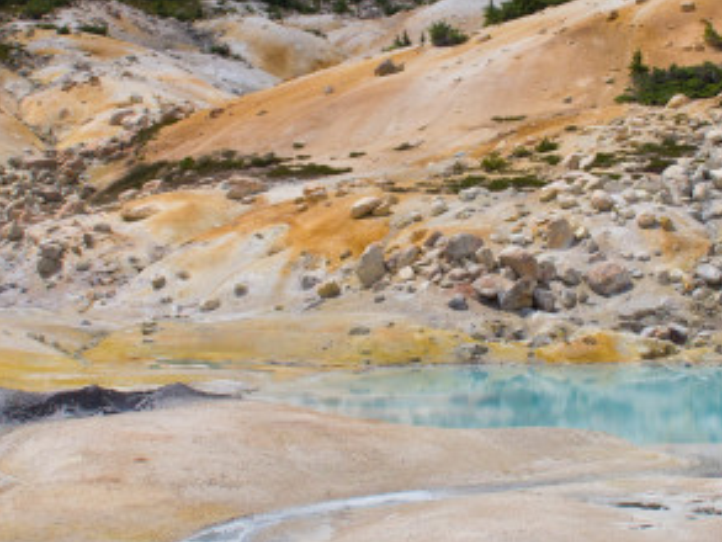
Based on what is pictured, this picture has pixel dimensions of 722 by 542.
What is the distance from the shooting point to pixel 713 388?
26.1 metres

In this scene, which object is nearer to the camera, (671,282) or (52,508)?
(52,508)

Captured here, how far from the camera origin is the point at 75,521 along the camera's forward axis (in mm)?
14368

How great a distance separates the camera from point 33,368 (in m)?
27.9

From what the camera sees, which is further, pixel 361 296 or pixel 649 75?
pixel 649 75

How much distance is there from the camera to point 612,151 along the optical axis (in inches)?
1614

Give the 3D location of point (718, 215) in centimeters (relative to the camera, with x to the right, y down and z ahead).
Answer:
(1077, -166, 3531)

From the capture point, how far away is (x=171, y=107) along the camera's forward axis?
62.2 m

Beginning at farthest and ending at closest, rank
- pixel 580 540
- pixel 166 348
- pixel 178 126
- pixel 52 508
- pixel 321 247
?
pixel 178 126
pixel 321 247
pixel 166 348
pixel 52 508
pixel 580 540

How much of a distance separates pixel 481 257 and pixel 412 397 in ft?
30.1

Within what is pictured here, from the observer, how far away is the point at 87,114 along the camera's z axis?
6415 cm

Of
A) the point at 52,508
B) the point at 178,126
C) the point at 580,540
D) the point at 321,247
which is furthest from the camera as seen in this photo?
the point at 178,126

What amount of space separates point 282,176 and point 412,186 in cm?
748

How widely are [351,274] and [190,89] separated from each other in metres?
37.4

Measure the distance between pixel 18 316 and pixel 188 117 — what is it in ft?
84.0

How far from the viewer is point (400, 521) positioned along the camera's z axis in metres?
13.9

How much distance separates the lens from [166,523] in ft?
48.1

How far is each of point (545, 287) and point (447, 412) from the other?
1014 centimetres

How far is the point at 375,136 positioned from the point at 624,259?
63.0 feet

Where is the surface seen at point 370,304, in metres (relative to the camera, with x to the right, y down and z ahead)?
(0.31, 0.93, 34.29)

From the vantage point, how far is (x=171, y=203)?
4429 centimetres

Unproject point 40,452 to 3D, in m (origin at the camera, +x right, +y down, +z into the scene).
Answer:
(-4.56, 2.58, 17.90)

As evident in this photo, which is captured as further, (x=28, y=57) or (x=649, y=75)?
(x=28, y=57)
